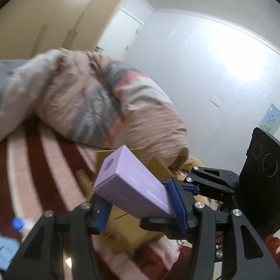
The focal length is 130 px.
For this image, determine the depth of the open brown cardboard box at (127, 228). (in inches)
10.4 inches.
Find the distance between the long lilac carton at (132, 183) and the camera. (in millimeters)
80 millimeters.
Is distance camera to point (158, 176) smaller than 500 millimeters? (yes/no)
Yes.
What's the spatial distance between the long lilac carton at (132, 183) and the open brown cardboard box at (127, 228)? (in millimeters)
263 millimeters.
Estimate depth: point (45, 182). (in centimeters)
29.6 centimeters.
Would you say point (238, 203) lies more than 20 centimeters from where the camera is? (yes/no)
No.
